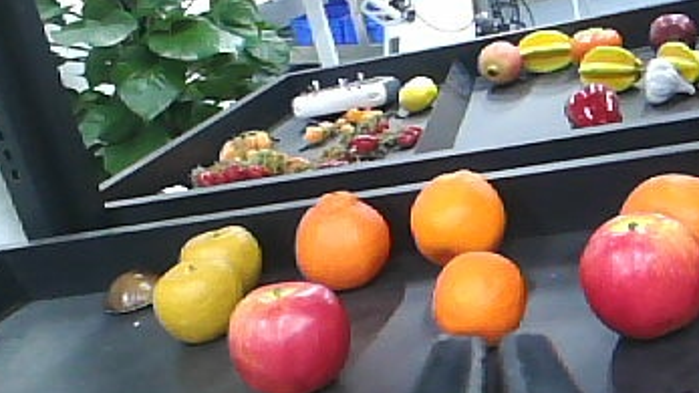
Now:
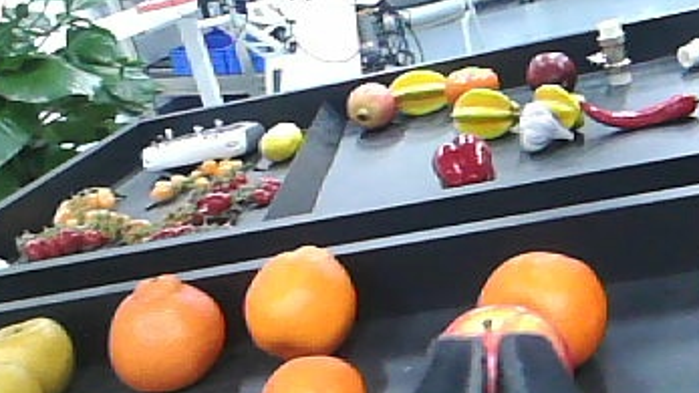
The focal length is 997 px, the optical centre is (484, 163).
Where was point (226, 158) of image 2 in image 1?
[368, 107]
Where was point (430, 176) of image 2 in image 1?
[561, 121]
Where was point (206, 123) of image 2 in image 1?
[349, 76]
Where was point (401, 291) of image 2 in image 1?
[541, 214]
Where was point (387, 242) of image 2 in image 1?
[531, 170]
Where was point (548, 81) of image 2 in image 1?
[671, 40]
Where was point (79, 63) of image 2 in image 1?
[222, 25]
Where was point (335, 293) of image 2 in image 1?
[488, 209]
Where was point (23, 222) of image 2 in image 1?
[194, 158]
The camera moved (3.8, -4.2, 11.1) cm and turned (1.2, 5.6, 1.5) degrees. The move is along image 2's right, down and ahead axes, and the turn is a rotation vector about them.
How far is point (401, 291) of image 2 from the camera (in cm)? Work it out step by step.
In image 1: (541, 214)
Lens distortion: small
With the camera's turn undone = (541, 214) rotated by (-1.2, -5.6, -1.5) degrees = (445, 235)
Parallax in y = 235 - 291 = -56 px
Pixels from centre = 235 - 163 = 72 px
Depth = (focal length * move down - pixels from centre * move ahead) / parallax = (997 * (-4.2) - 72 * 11.1) / (-56) = (-4187.4 - 799.2) / (-56) = -4986.6 / (-56) = 89.0 cm
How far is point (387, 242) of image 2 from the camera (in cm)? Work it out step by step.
In image 1: (531, 170)
Lens distortion: small
With the camera's turn undone = (531, 170) rotated by (-1.2, -5.6, -1.5) degrees = (434, 191)
Parallax in y = 191 - 242 = -51 px
Pixels from centre = 191 - 163 = 28 px
Depth = (focal length * move down - pixels from centre * move ahead) / parallax = (997 * (-4.2) - 28 * 11.1) / (-51) = (-4187.4 - 310.8) / (-51) = -4498.2 / (-51) = 88.2 cm
